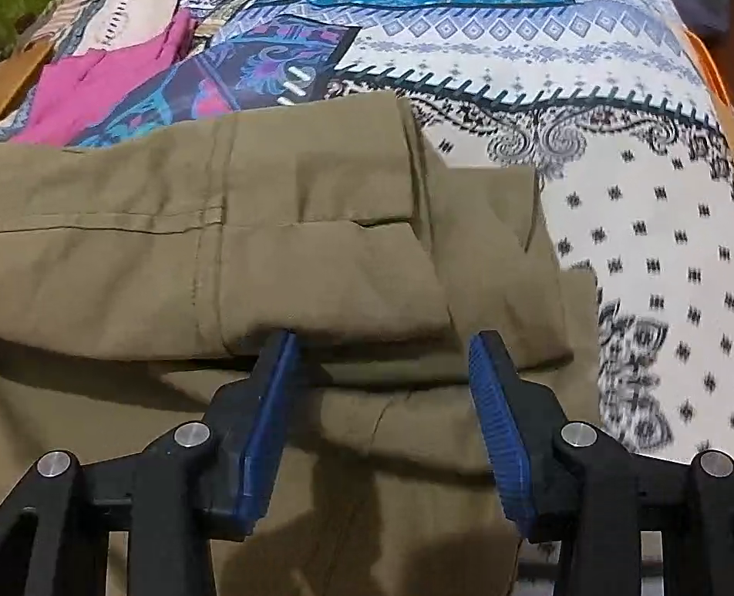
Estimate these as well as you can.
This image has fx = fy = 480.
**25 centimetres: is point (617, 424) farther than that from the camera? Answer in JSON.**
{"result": false}

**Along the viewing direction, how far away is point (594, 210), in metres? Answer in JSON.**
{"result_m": 0.184}

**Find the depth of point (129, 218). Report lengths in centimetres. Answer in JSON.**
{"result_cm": 13.7}

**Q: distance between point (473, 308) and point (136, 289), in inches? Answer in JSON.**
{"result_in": 3.9}

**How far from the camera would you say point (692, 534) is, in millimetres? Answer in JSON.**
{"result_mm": 54}

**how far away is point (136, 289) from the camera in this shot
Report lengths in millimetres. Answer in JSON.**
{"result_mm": 128}

